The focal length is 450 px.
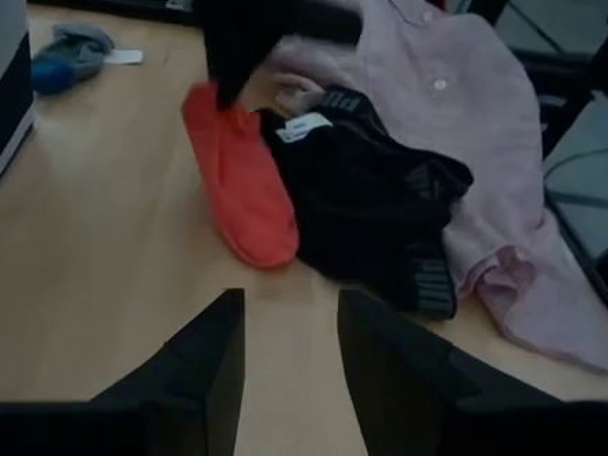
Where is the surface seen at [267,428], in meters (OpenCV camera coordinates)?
(-0.021, 0.113, 0.250)

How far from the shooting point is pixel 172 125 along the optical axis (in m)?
0.443

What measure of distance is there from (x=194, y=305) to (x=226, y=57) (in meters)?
0.182

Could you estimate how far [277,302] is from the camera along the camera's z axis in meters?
0.315

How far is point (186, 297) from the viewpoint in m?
0.301

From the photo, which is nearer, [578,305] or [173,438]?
[173,438]

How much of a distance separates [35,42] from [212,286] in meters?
0.424

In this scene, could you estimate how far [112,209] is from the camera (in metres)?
0.344

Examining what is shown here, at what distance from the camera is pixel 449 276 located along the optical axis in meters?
0.339

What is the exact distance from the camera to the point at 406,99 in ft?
1.615

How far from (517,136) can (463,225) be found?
165 millimetres

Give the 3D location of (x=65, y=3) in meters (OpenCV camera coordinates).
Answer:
(-0.337, -0.318, 0.599)

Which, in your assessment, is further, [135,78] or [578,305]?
[135,78]

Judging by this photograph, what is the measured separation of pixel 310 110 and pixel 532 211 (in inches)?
8.72

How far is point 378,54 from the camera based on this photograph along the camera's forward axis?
19.41 inches

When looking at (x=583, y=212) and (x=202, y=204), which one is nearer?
(x=202, y=204)

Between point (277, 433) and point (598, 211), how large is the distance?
2179mm

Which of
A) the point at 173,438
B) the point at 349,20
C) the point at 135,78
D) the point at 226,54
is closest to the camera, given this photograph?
the point at 173,438

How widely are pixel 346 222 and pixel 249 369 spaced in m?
0.132

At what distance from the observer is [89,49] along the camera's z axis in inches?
19.21

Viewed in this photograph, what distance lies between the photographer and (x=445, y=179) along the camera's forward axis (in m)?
0.386

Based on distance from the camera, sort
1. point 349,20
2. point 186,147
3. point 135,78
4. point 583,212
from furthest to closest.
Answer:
point 583,212 > point 135,78 > point 186,147 > point 349,20

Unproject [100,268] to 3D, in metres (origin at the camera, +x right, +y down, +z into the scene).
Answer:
(-0.144, 0.028, 0.301)
